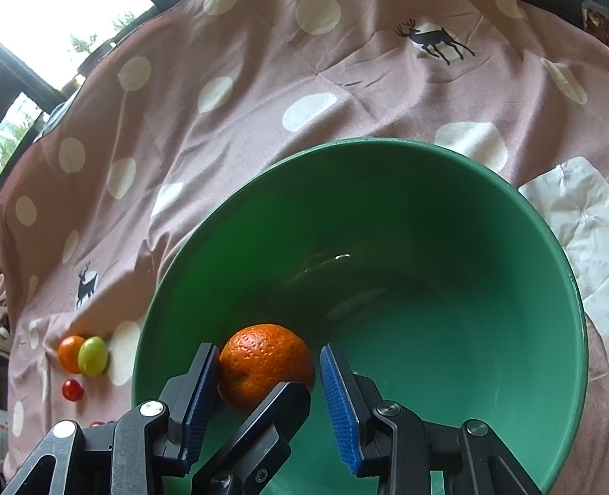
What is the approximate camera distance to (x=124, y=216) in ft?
1.266

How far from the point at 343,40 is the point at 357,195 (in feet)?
0.992

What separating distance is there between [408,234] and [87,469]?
17.2cm

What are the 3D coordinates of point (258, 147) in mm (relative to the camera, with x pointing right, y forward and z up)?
(-48, 316, 109)

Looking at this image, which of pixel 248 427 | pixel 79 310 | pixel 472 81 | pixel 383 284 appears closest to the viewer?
pixel 248 427

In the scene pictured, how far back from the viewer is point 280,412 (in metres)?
0.089

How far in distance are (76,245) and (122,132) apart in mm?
220

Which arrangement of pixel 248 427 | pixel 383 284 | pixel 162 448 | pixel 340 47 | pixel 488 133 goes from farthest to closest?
1. pixel 340 47
2. pixel 488 133
3. pixel 383 284
4. pixel 248 427
5. pixel 162 448

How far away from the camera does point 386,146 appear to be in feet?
0.440

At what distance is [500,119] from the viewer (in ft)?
0.695

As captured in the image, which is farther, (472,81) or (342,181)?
(472,81)

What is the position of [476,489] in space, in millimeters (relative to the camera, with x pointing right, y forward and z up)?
(39, 43, -50)

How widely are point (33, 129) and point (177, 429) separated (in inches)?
54.51

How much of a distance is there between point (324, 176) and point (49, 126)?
0.609 meters

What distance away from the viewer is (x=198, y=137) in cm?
37.4

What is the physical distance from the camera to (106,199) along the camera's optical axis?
41.6cm

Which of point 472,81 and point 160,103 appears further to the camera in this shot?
point 160,103

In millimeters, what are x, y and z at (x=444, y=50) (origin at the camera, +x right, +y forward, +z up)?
(169, 279, 232)

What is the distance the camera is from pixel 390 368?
0.506ft

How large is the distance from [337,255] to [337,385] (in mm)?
109

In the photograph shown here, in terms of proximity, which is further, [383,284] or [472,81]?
[472,81]

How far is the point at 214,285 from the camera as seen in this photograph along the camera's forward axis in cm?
17.8

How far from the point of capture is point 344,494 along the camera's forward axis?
0.123 m
